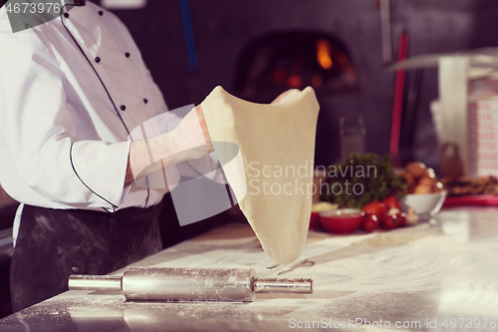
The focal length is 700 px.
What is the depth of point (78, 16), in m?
1.748
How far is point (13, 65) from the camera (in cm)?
153.9
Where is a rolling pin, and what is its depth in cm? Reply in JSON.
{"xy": [188, 283], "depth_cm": 141.9}
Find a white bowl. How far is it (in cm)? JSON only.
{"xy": [423, 203], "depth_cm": 206.2}
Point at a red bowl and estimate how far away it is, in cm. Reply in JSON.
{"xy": [342, 220], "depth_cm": 190.7}
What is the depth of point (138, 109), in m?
1.831
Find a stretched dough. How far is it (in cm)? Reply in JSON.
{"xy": [269, 165], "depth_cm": 161.8}
